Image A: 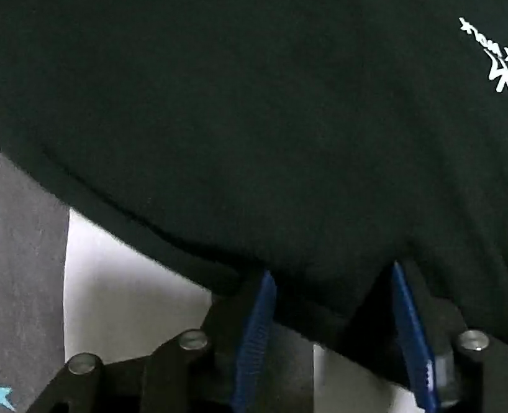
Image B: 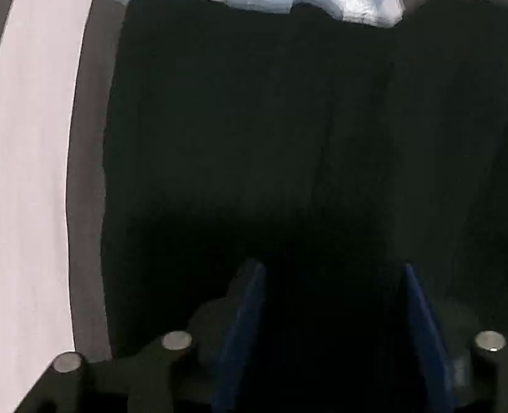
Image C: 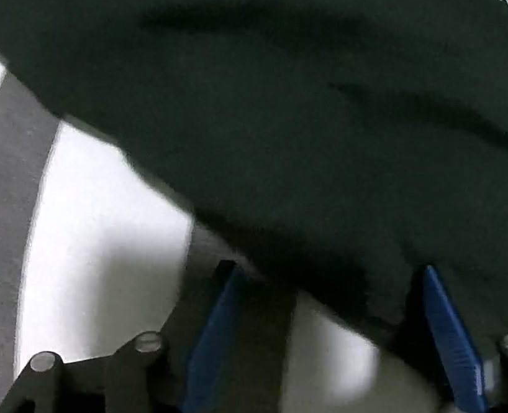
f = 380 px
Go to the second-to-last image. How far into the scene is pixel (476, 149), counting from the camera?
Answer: 0.164 m.
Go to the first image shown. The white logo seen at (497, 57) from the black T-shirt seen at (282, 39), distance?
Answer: 0.134 m.
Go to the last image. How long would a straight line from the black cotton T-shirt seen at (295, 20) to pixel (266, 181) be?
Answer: 0.060 m.
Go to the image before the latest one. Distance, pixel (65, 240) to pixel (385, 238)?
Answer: 0.153 m.
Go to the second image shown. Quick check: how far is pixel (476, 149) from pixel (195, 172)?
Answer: 0.135 m.
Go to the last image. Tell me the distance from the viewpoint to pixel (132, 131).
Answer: 0.127 m.
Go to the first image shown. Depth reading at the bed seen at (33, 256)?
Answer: 0.135 m.
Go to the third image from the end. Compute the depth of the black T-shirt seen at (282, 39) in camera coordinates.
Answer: 0.153 m.
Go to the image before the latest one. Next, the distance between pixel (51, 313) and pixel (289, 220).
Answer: 0.128 m.
